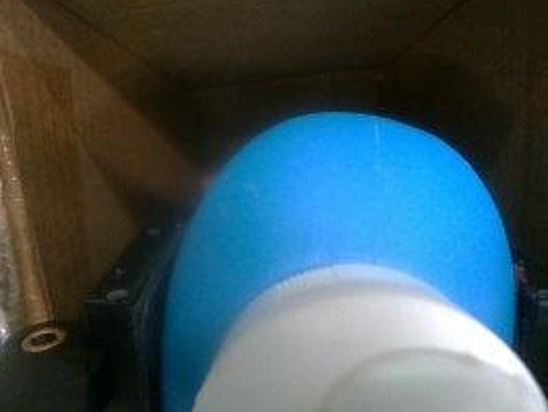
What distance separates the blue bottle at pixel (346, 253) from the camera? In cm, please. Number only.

7

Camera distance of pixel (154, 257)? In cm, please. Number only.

8

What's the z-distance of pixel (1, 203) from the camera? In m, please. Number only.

0.07

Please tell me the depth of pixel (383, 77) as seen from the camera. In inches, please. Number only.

8

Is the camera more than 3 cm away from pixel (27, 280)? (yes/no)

yes

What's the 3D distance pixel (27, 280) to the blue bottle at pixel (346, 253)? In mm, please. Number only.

48

